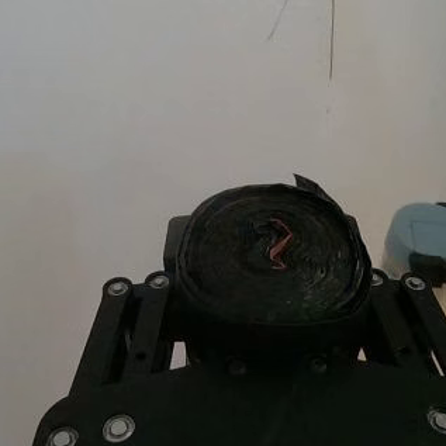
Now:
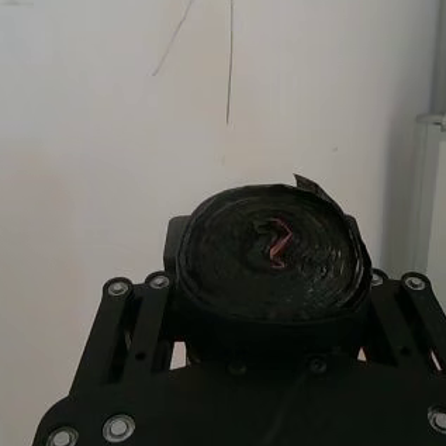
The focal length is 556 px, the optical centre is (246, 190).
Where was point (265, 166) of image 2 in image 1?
[365, 121]
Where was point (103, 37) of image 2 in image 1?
[228, 13]
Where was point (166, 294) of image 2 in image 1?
on the gripper
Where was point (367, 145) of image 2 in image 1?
out of view
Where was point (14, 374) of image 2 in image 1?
hidden
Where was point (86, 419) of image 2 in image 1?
on the gripper
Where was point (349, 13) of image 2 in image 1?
out of view
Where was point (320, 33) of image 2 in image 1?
out of view
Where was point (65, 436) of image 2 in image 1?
on the gripper
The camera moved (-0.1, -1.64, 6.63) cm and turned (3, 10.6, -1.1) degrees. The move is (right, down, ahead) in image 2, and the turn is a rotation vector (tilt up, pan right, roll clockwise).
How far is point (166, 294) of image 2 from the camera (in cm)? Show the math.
Match in image 1: it moves with the camera, so can't triangulate
Estimated depth: about 14.9 cm
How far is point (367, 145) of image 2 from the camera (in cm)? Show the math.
Match in image 1: out of view, so can't triangulate
Estimated depth: about 78.7 cm
